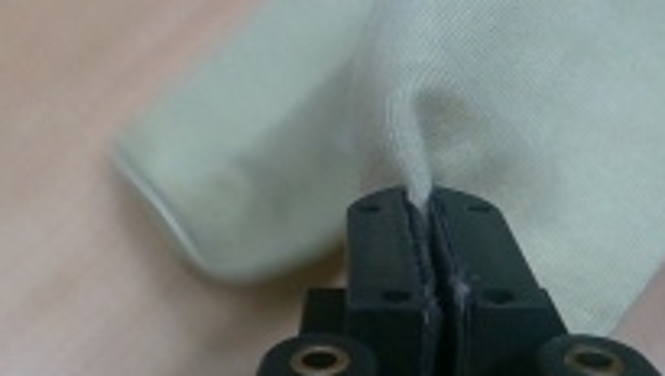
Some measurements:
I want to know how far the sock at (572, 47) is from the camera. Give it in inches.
5.1 inches
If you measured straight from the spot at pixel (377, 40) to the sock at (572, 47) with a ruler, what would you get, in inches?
1.5 inches
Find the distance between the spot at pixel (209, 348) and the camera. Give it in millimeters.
188 millimeters
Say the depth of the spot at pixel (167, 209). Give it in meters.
0.208 meters
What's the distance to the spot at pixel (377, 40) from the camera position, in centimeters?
12.0 centimeters
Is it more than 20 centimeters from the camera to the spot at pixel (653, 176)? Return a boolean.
false
